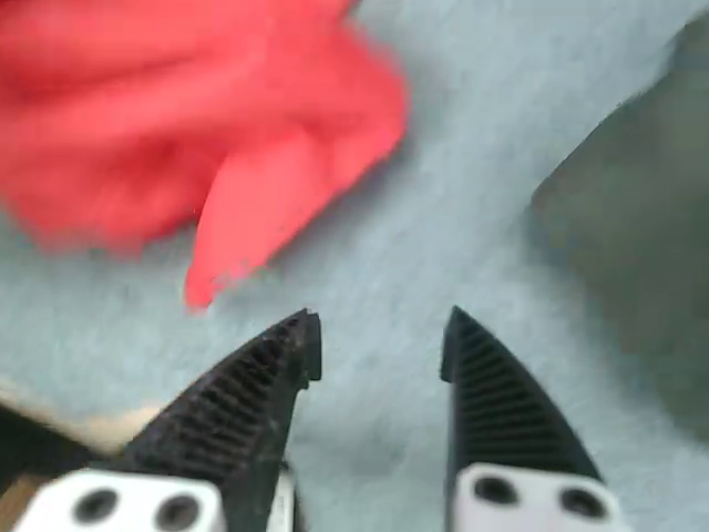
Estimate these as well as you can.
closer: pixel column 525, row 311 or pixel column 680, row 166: Pixel column 680, row 166
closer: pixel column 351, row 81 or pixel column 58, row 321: Pixel column 351, row 81
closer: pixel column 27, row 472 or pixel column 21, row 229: Pixel column 21, row 229
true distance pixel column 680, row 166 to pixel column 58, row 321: 28.7 centimeters
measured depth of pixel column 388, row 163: 22.3 centimeters
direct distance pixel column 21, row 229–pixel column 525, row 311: 23.9 centimeters
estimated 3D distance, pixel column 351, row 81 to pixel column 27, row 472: 26.5 centimeters
